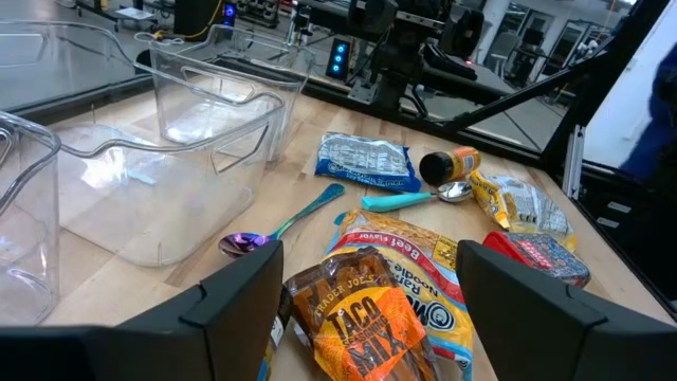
Q1. Distance, the surface at (442, 184) to the surface at (221, 306)?
A) 12.8 in B) 18.7 in
A1. B

Q2. Is the surface at (518, 334) in excess of 1 in from the lens?
A) No B) Yes
A2. B

Q3. Which one is less deep in the scene, the surface at (442, 184) or the surface at (165, 270)?
A) the surface at (442, 184) B) the surface at (165, 270)
A3. B

